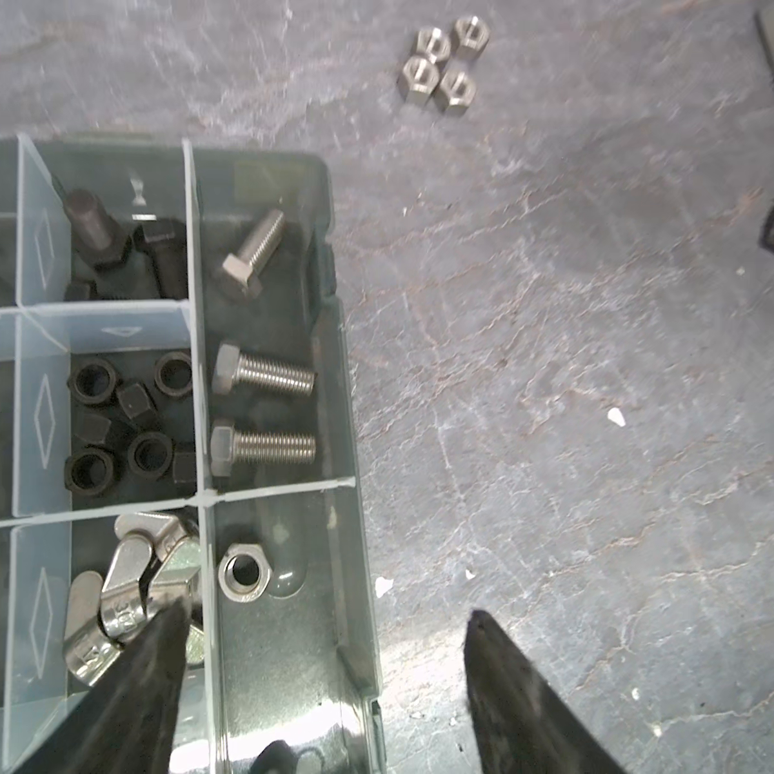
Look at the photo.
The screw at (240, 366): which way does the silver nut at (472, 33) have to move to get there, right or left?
left
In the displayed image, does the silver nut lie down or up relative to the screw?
up
